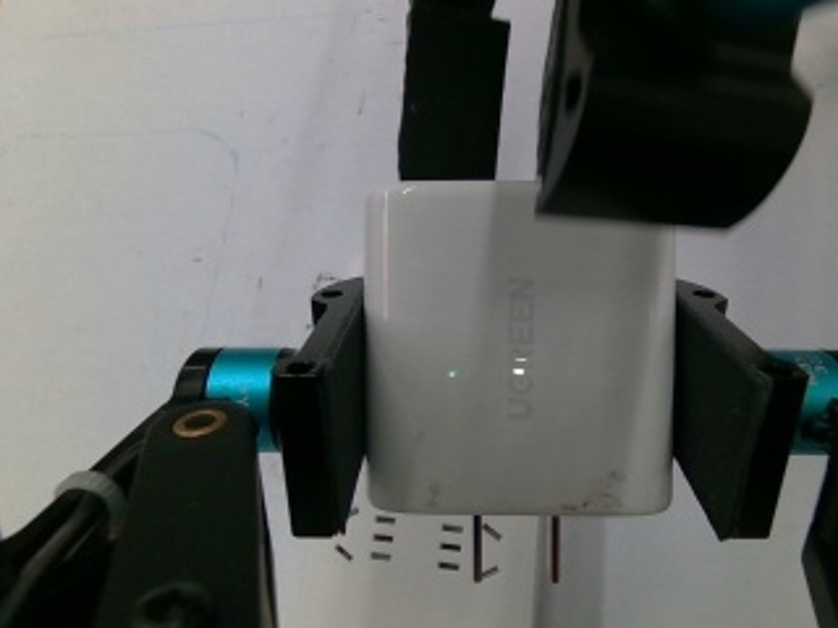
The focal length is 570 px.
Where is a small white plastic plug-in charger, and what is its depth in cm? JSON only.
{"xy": [519, 307], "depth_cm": 8.9}
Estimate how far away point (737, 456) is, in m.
0.075
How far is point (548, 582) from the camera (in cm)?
21.6
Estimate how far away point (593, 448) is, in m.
0.089
